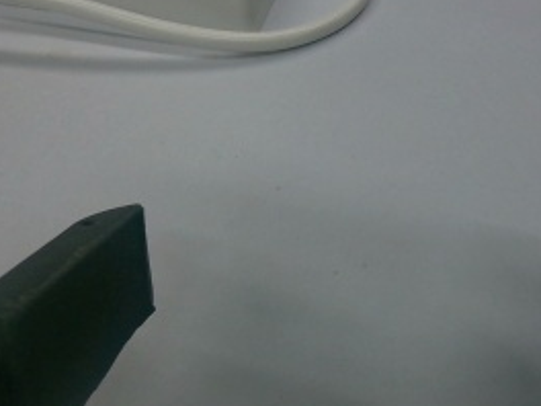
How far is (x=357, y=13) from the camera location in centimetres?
17.5

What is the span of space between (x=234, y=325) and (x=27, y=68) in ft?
0.42

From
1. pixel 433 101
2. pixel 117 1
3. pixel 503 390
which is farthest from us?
pixel 117 1

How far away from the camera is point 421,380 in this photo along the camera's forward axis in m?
0.10

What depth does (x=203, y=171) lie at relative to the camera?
0.14 metres

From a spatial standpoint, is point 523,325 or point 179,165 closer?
point 523,325

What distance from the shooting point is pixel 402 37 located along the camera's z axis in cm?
16.9

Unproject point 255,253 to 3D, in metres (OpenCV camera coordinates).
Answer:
(-0.004, 0.014, 0.126)

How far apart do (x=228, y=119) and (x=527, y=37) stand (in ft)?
0.40

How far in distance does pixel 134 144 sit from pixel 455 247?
0.346 feet

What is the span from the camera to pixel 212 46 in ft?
0.54

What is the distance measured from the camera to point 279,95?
0.16 metres

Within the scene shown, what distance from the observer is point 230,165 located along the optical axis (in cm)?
14.3

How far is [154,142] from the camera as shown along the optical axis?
15.0 cm

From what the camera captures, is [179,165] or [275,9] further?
[275,9]

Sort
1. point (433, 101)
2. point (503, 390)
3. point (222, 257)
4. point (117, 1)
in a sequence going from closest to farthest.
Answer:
point (503, 390) → point (222, 257) → point (433, 101) → point (117, 1)

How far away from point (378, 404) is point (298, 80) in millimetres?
109

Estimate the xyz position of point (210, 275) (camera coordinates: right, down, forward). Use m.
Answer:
(-0.016, 0.020, 0.123)

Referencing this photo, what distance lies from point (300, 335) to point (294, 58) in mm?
103

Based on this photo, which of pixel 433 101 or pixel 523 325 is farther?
pixel 433 101

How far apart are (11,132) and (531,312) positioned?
170mm

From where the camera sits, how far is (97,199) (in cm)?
14.0

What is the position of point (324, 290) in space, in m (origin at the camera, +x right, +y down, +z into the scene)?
(0.015, 0.023, 0.118)
